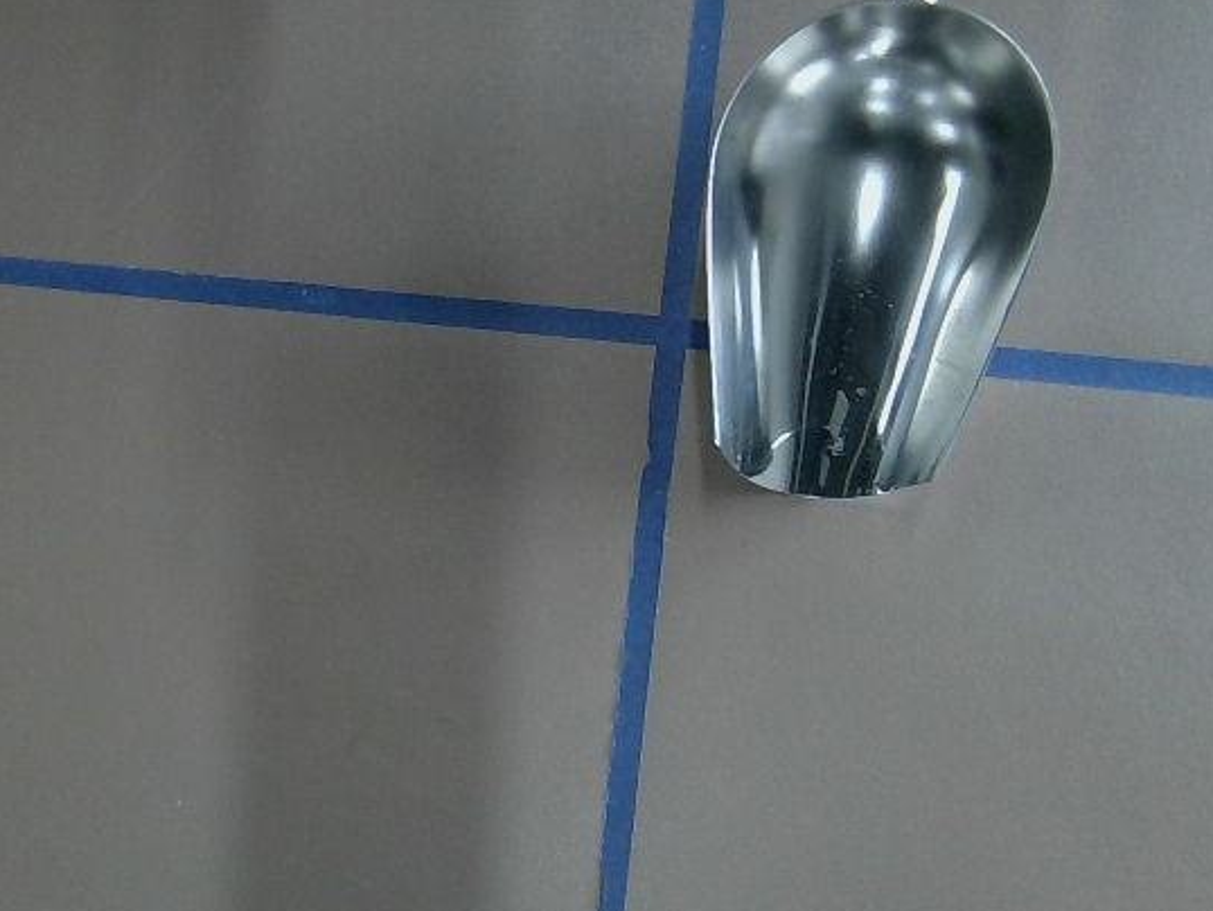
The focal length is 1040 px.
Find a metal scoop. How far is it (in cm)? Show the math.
Position in the image: (880, 233)
Edge pixels: (706, 188), (1040, 225)
Apparent span = sqrt((1040 - 706)^2 + (225 - 188)^2) = 336 px
Physical span: about 9.7 cm
Distance = focal length * physical span / apparent span = 1040 * 9.7 / 336 = 30.0 cm
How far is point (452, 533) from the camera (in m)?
0.36
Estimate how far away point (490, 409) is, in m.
0.36
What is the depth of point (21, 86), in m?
0.37
